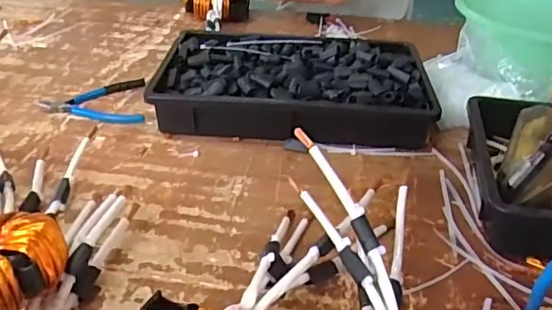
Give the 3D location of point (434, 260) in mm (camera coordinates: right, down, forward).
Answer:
(155, 103, 529)

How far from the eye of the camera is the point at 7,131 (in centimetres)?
69.1

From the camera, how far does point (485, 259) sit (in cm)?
53.0

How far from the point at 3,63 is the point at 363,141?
574 mm

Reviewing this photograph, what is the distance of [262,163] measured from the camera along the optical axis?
0.658 m

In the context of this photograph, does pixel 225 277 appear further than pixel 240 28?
No

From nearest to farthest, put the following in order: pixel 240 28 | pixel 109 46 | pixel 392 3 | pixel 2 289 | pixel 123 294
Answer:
pixel 2 289
pixel 123 294
pixel 109 46
pixel 240 28
pixel 392 3

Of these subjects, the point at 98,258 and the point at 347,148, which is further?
the point at 347,148

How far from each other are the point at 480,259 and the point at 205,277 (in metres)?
0.267

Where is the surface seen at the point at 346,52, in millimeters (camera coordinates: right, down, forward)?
(103, -149, 791)

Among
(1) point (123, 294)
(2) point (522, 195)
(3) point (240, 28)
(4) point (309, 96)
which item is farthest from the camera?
(3) point (240, 28)

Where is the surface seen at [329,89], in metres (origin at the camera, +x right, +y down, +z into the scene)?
(0.068, -0.083, 0.685)

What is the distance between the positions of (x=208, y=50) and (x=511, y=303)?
52.5cm

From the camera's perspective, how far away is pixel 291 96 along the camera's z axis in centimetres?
69.1

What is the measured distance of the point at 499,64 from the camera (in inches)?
30.07

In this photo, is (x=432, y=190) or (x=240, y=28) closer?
(x=432, y=190)

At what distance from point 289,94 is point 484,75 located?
303mm

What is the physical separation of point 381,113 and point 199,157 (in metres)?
0.230

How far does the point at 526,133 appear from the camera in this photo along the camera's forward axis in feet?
1.940

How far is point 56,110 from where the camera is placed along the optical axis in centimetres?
73.3

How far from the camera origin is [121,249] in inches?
20.59

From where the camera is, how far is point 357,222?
1.516ft

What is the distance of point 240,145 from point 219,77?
0.306 ft
